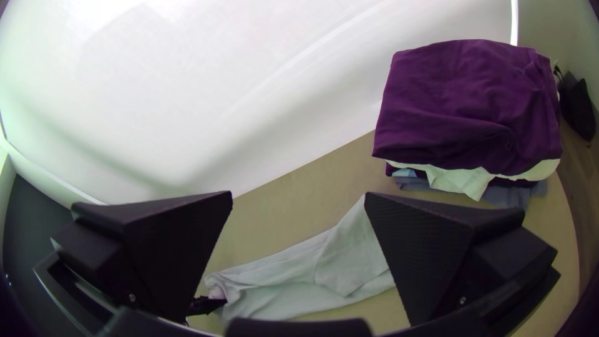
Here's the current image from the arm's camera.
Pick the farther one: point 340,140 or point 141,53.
Point 340,140.

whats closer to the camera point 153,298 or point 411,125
Point 153,298.

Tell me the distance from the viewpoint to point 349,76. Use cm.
Roughly 46.3 centimeters.

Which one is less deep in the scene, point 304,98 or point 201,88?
Point 201,88.

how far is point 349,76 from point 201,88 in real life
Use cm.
Roughly 33.5 centimeters.

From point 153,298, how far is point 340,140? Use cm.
Roughly 52.8 centimeters.

